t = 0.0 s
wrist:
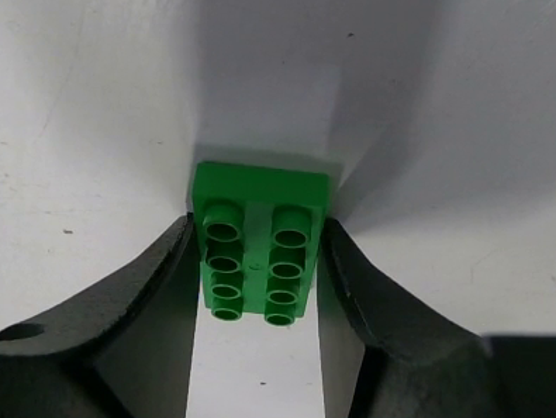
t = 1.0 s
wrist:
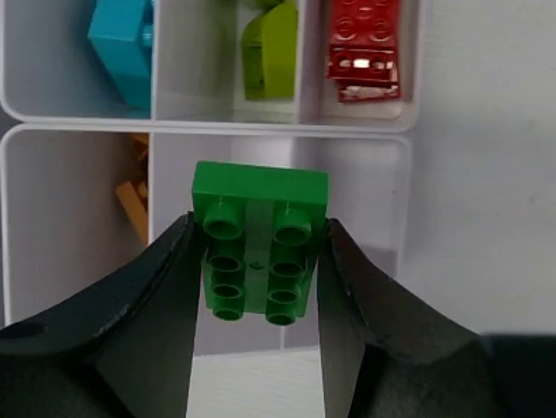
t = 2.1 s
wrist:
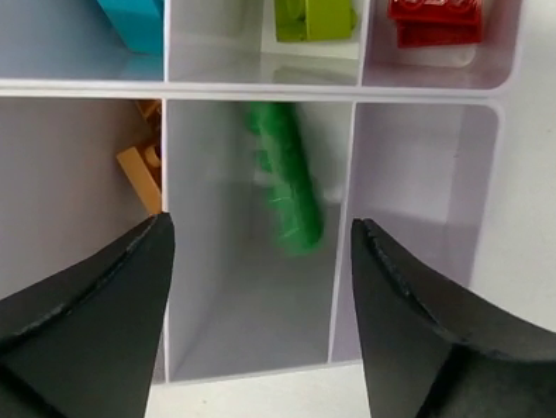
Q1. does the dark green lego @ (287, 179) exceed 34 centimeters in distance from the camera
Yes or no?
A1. No.

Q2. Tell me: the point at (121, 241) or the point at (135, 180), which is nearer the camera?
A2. The point at (121, 241), it seems.

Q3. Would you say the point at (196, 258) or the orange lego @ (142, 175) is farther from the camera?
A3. I'd go with the orange lego @ (142, 175).

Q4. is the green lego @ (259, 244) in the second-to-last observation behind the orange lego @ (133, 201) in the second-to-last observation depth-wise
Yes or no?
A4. No.

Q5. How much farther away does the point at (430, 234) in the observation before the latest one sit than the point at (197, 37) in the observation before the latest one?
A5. 7.1 centimeters farther.

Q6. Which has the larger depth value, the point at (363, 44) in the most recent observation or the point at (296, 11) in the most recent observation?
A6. I think the point at (296, 11) in the most recent observation.

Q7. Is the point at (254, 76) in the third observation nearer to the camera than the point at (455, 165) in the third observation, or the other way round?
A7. It's the point at (254, 76) in the third observation.

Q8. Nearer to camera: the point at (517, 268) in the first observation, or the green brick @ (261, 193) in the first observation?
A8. The green brick @ (261, 193) in the first observation is closest.

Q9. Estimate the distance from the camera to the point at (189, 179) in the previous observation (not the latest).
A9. Looks like 23.1 centimeters.

